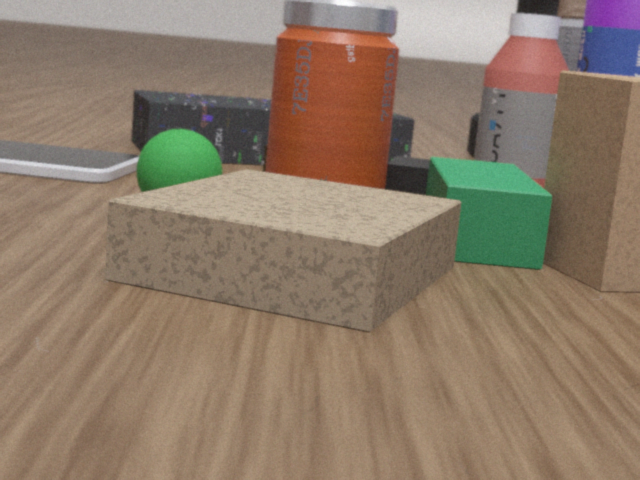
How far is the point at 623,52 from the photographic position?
1.950ft

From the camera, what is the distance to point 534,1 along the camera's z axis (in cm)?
78.2

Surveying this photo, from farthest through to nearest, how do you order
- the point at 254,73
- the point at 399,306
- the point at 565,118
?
1. the point at 254,73
2. the point at 565,118
3. the point at 399,306

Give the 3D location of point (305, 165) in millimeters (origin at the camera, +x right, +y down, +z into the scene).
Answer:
(-7, -36, 491)

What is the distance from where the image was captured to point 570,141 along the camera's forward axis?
1.371 feet

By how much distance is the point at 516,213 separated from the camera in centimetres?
41.9

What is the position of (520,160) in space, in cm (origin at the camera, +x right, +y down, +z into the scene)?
(12.0, -4.8, 60.3)

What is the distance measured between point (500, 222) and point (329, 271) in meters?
0.130

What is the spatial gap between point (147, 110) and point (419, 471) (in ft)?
1.519

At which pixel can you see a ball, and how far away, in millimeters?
(176, 160), 449 millimeters

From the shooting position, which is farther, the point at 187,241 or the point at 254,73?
the point at 254,73

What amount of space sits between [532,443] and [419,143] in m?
0.673

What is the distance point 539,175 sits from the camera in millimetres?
607

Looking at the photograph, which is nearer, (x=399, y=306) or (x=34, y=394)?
(x=34, y=394)

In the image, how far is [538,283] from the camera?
40.0 cm

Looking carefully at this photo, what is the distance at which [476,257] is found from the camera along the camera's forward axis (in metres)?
0.424

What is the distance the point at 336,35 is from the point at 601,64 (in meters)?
0.202

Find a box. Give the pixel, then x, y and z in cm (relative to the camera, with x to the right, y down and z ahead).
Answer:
(284, 245), at (-1.1, 0.2, 31.8)

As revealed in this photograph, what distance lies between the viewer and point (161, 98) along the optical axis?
658 millimetres
